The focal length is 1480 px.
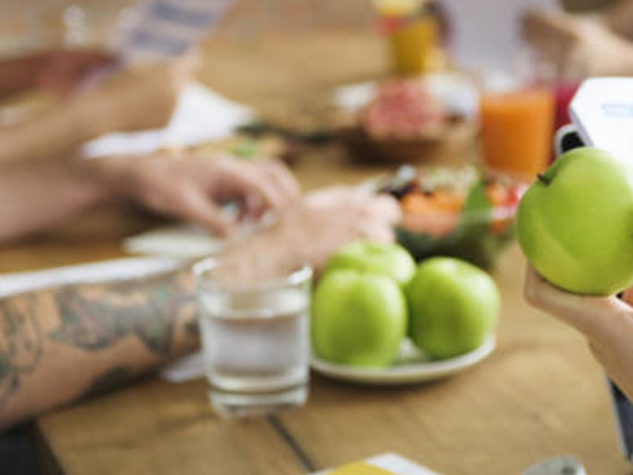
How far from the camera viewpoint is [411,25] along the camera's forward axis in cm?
282

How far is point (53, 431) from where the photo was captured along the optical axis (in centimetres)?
131

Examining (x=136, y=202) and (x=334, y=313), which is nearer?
(x=334, y=313)

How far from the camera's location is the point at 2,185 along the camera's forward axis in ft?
6.18

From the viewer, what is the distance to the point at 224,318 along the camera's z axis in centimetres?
130

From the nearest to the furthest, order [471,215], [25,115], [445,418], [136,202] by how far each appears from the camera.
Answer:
[445,418]
[471,215]
[136,202]
[25,115]

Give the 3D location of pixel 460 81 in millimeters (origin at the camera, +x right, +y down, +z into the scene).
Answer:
(266, -289, 2720)

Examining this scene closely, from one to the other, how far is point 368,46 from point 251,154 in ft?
4.31

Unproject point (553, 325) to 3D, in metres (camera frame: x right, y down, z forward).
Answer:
(0.24, 0.09, 1.47)

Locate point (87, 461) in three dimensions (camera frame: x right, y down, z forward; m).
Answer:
(-0.18, 0.18, 1.23)

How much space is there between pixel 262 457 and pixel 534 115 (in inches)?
37.7

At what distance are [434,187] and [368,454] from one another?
0.55 meters

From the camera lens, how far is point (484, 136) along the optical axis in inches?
81.0

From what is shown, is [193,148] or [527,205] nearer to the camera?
[527,205]

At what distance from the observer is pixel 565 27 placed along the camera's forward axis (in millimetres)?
2444

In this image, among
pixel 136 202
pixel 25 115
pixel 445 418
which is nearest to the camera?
pixel 445 418

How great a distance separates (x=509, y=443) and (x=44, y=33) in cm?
418

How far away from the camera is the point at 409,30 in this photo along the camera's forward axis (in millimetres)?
2815

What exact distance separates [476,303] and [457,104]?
3.75 feet

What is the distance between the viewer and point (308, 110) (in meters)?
2.53

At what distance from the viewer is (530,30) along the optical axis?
8.38 feet

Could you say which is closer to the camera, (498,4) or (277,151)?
(277,151)

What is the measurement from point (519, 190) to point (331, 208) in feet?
0.85
